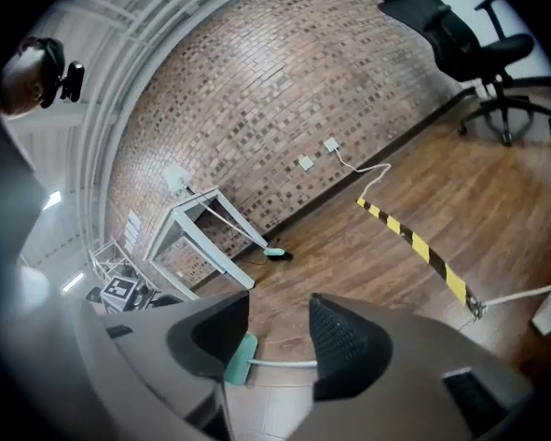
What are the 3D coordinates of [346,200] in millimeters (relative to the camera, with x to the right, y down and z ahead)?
(514, -143, 944)

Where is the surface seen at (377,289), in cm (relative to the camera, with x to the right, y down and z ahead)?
(31.4, 21.6, 35.0)

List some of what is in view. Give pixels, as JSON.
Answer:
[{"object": "pan", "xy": [239, 359]}]

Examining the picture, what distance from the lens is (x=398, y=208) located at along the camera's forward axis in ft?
1.684

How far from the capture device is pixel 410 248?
0.349 metres

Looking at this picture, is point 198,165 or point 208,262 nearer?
point 198,165

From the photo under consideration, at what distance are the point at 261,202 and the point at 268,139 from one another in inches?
21.55

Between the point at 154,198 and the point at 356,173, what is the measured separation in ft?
7.175

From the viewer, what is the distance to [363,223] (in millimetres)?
636

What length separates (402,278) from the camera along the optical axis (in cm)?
30.8

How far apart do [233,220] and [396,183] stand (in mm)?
1332

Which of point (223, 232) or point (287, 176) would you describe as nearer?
point (287, 176)

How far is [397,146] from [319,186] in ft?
2.615

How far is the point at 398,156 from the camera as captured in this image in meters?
0.815

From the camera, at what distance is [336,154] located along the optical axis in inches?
39.89

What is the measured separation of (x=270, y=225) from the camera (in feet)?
4.418

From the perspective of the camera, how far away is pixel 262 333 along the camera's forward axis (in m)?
0.525

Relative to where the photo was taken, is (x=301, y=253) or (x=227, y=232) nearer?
(x=301, y=253)
